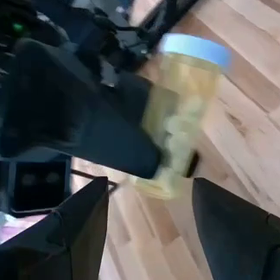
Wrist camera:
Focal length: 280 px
The light blue cap at pixel (194, 48), left of the hand or right of it?
Answer:
right
Depth to the light blue cap at pixel (194, 48), please.
Answer:
0.099 m
